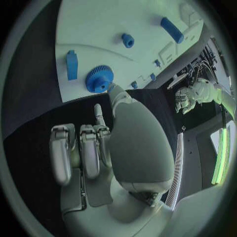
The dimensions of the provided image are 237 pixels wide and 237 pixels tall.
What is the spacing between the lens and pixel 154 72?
0.231 m

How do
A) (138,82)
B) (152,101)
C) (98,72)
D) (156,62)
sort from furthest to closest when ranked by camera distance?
(152,101) > (138,82) > (156,62) > (98,72)

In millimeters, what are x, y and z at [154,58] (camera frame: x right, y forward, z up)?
(109, 143, 138)

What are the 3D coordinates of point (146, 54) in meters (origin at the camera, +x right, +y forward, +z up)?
(0.068, 0.120, 0.118)

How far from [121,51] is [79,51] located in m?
0.063

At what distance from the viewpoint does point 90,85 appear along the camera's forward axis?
0.115 meters

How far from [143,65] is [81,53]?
16.1 cm

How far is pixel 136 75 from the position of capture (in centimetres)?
19.6

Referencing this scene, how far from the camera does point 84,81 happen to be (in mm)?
111

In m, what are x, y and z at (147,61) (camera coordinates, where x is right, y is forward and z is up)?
(0.086, 0.146, 0.126)

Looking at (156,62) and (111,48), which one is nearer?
(111,48)

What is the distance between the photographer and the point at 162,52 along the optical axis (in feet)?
0.403

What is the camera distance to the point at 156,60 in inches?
6.10

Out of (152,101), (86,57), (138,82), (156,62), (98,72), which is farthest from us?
(152,101)

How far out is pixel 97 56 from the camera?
0.263ft

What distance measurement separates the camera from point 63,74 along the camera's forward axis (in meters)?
0.074

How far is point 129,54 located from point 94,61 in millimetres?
61

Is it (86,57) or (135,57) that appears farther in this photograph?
(135,57)

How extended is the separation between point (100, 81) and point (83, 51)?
0.054 m

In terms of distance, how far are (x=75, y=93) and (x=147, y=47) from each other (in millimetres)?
170

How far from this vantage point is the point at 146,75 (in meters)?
0.231

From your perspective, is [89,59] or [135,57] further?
[135,57]

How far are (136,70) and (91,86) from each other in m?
0.133
